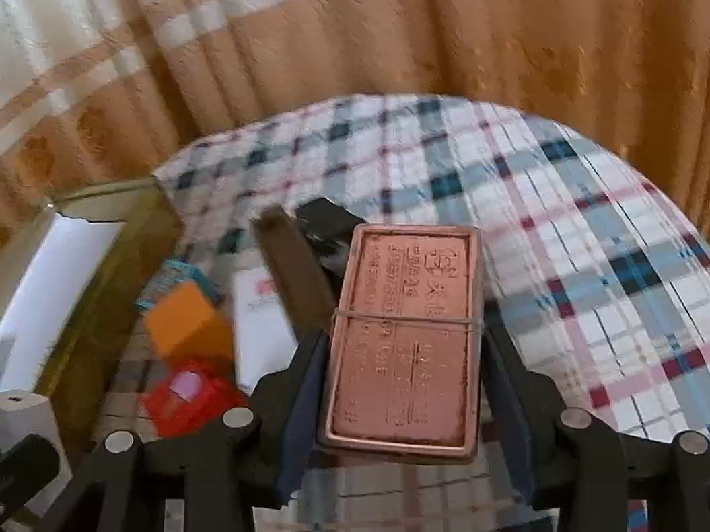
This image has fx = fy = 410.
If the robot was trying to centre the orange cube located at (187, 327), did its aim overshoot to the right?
yes
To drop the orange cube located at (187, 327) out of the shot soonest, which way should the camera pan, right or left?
right
